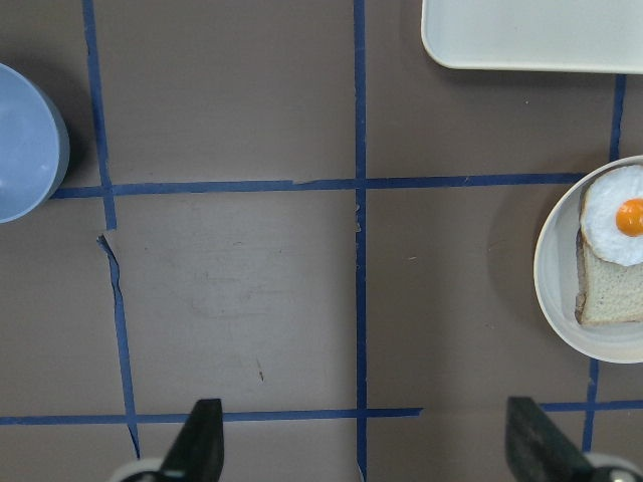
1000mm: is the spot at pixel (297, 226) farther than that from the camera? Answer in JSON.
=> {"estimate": false}
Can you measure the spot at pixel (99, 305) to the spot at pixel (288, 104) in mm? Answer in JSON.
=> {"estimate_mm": 270}
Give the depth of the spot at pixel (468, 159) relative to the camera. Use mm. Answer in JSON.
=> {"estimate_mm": 440}
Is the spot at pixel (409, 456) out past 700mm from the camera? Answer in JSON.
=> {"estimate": false}
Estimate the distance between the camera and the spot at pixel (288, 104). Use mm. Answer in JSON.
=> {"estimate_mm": 429}
